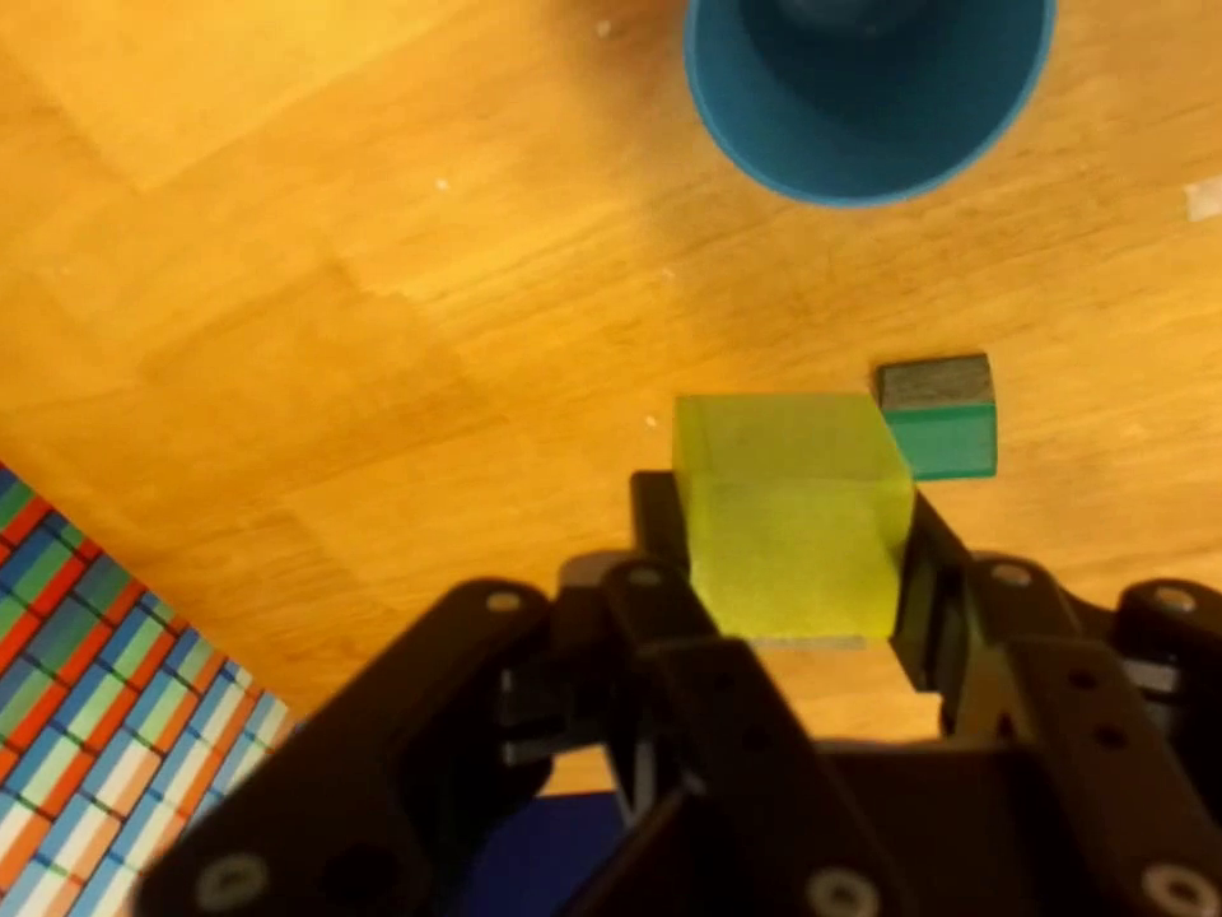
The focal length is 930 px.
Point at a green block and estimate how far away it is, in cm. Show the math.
Pixel: (947, 438)
Opposite edges: (932, 358), (944, 480)
Span in pixels = √((944 − 932)² + (480 − 358)²) = 123 px
True span ≈ 4.5 cm
Depth = focal length × true span ÷ span in pixels = 930 × 4.5 ÷ 123 = 34.0 cm
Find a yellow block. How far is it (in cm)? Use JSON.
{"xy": [796, 521], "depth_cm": 14.5}
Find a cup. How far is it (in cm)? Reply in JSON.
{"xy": [866, 177], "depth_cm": 22.6}
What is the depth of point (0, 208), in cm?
39.1
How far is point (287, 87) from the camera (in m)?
0.328
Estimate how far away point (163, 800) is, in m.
0.583
